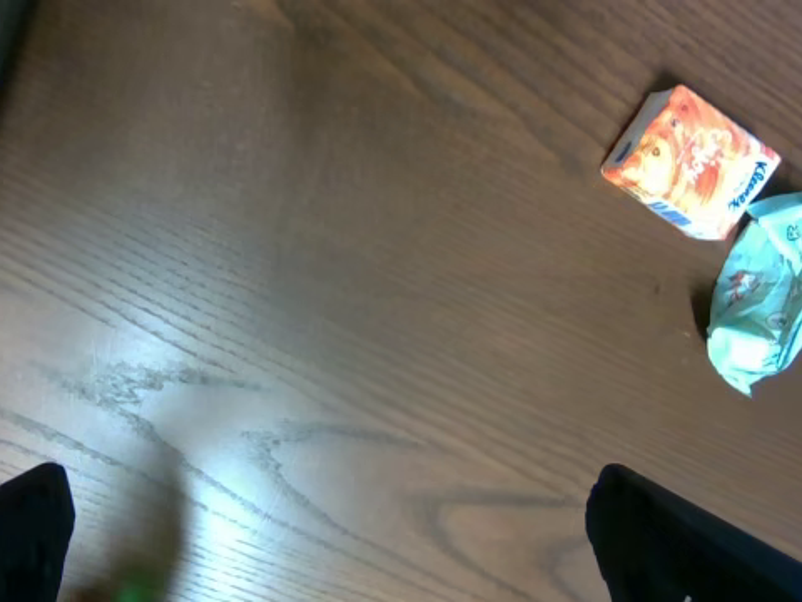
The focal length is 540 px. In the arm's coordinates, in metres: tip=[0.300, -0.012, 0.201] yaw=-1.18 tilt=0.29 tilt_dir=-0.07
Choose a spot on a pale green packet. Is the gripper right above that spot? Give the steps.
Pale green packet: pixel (786, 258)
Where the gripper would land: (276, 290)
Gap right in the picture ≈ 0.286 m
Gap up in the picture ≈ 0.020 m
Picture right, in the arm's axes = (cos(yaw), sin(yaw)) = (cos(-1.18), sin(-1.18)) = (0.381, -0.925)
Picture up, in the arm's axes = (-sin(yaw), cos(yaw)) = (0.925, 0.381)
Move = gap right × picture right + gap up × picture up = 0.286 × (0.381, -0.925) + 0.020 × (0.925, 0.381) = (0.127, -0.257) m
New position = tip + move = (0.300, -0.012) + (0.127, -0.257) = (0.427, -0.269) m
Length of the move = √(0.127² + (-0.257)²) = 0.287 m
Lined up (within 0.02 m)? 0.287 ≥ 0.02, so no
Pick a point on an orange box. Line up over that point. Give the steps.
Orange box: pixel (689, 164)
Where the gripper would land: (276, 290)
Gap right in the picture ≈ 0.212 m
Gap up in the picture ≈ 0.069 m
Picture right, in the arm's axes = (cos(yaw), sin(yaw)) = (cos(-1.18), sin(-1.18)) = (0.381, -0.925)
Picture up, in the arm's axes = (-sin(yaw), cos(yaw)) = (0.925, 0.381)
Move = gap right × picture right + gap up × picture up = 0.212 × (0.381, -0.925) + 0.069 × (0.925, 0.381) = (0.145, -0.170) m
New position = tip + move = (0.300, -0.012) + (0.145, -0.170) = (0.445, -0.182) m
Length of the move = √(0.145² + (-0.170)²) = 0.223 m
Lined up before the move (within 0.02 m)? 0.223 ≥ 0.02, so no
